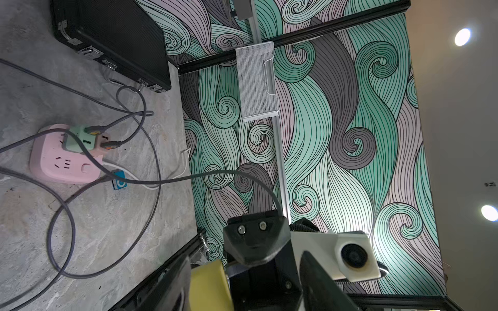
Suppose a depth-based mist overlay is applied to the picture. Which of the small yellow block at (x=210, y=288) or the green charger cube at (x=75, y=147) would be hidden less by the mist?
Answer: the small yellow block
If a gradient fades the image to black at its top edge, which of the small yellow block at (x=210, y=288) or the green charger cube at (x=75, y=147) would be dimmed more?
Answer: the green charger cube
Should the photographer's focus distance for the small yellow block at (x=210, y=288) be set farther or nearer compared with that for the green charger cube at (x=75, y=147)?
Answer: nearer
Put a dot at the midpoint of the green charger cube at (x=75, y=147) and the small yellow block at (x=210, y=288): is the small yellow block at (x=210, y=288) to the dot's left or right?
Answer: right
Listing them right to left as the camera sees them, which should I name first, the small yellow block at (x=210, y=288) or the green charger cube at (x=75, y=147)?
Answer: the small yellow block
